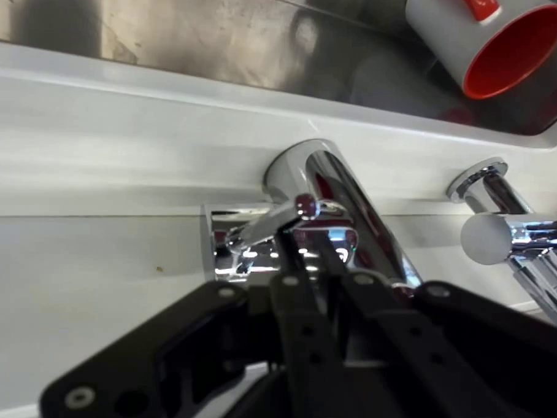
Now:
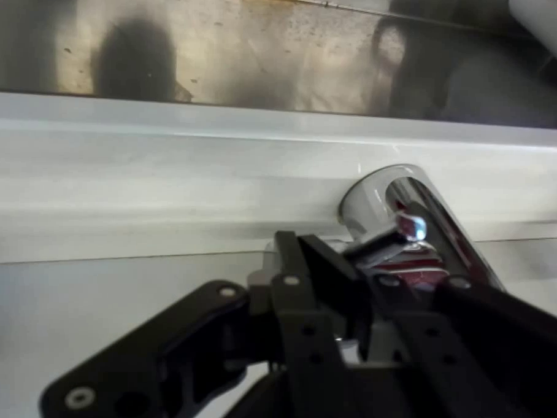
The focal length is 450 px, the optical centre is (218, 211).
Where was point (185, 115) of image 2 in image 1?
[132, 75]
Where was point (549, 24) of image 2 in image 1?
[437, 31]
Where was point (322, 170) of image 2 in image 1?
[252, 139]
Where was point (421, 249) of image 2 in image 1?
[337, 211]
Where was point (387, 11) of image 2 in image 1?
[305, 3]
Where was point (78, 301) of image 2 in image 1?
[14, 255]
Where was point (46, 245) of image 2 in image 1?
out of view
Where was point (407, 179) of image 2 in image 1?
[324, 153]
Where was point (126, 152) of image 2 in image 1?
[74, 106]
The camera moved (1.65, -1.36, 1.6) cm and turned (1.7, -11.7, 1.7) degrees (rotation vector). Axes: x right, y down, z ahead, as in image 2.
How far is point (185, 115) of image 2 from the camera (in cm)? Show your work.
Match in image 1: (132, 75)
Lens distortion: small
Without the rotation = (132, 75) rotated by (-1.7, 11.7, -1.7) degrees = (222, 93)
Shift in x = 222 - 185 = 37 px
Pixels from centre = 222 - 218 = 4 px
Depth = (focal length × move right - pixels from centre × move ahead) / shift = (450 × 1.65 - 4 × 1.6) / 37 = (742.5 - 6.4) / 37 = 736.1 / 37 = 19.9 cm
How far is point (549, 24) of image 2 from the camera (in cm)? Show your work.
Match in image 1: (437, 31)
Lens distortion: small
Without the rotation = (437, 31) rotated by (-1.7, 11.7, -1.7) degrees = (555, 15)
Shift in y = 15 - 24 = -9 px, too small to triangulate
Estimated depth ≈ 34.2 cm
